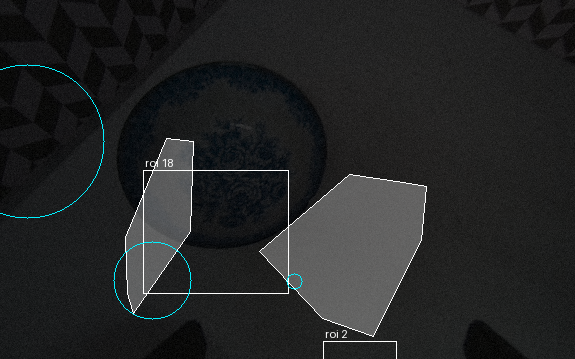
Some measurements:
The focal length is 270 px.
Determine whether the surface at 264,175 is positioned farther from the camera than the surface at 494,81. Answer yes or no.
no
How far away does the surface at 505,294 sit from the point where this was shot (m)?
0.229
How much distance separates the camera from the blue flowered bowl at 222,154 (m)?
0.252
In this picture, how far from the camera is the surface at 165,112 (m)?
0.256
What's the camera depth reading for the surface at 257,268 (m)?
0.229
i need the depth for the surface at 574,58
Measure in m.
0.355
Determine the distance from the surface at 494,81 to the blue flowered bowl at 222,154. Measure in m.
0.370
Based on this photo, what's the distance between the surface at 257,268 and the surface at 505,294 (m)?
0.225
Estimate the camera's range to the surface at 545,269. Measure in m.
0.238
